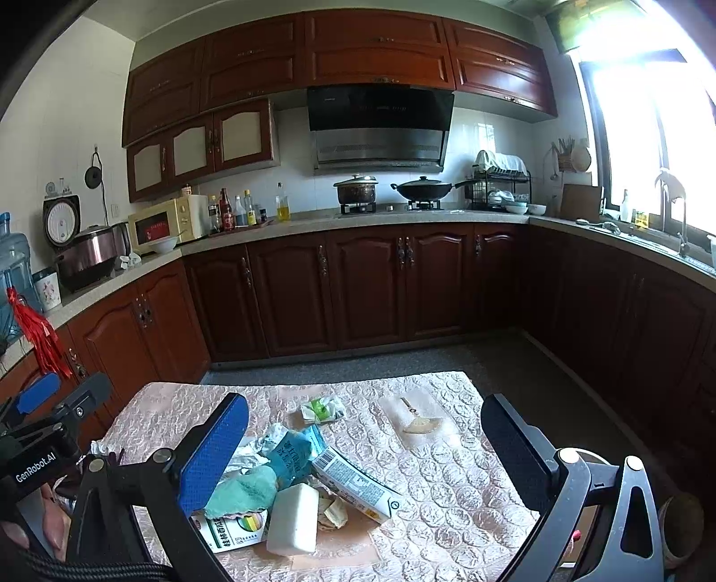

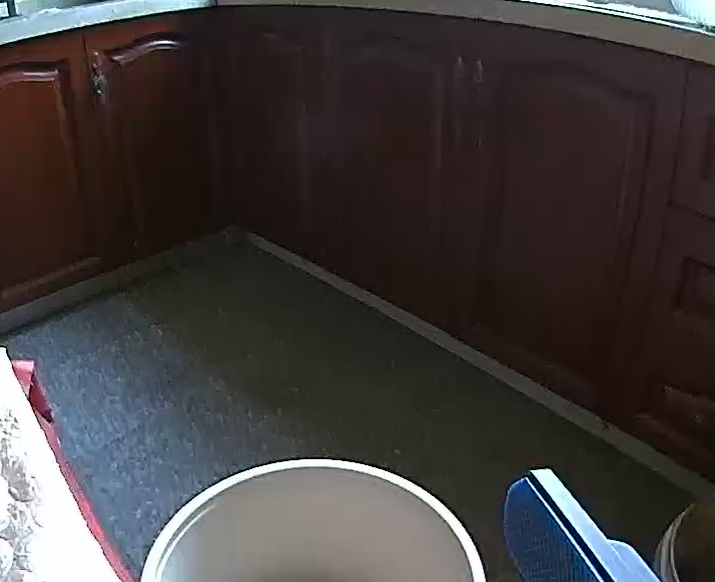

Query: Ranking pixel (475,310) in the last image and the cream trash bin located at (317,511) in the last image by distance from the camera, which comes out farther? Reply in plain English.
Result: It would be pixel (475,310) in the last image.
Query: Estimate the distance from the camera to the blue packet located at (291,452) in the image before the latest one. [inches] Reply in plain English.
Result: Its depth is about 14.6 inches.
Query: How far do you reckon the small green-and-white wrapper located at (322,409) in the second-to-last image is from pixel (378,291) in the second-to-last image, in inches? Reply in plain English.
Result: That's roughly 41.1 inches.
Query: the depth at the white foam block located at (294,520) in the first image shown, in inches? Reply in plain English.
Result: 9.5 inches, roughly.
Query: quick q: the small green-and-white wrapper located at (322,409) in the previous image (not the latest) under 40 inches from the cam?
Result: Yes.
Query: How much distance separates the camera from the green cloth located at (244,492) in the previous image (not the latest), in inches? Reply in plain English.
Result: 10.6 inches from the camera.
